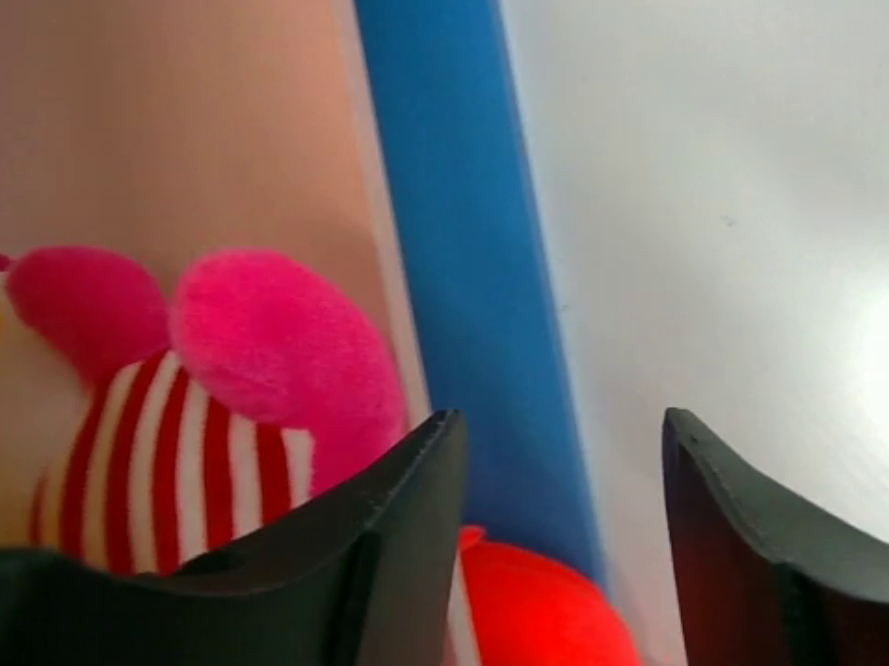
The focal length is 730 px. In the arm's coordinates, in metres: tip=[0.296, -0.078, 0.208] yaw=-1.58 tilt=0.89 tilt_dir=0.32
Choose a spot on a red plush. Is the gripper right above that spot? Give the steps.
Red plush: pixel (547, 633)
Where the gripper would land: (725, 361)
Gap right in the image: about -0.062 m
Gap up in the image: about -0.110 m
Image right, in the arm's axes = (cos(yaw), sin(yaw)) = (cos(-1.58), sin(-1.58)) = (-0.009, -1.000)
Image up, in the arm's axes = (-sin(yaw), cos(yaw)) = (1.000, -0.009)
Move = gap right * image right + gap up * image up = -0.062 * (-0.009, -1.000) + (-0.110) * (1.000, -0.009) = (-0.109, 0.063) m
Target = tip + move = (0.296, -0.078) + (-0.109, 0.063) = (0.187, -0.015) m
Distance to move = sqrt((-0.109)^2 + 0.063^2) = 0.126 m
Lined up (within 0.02 m)? 0.126 >= 0.02, so no
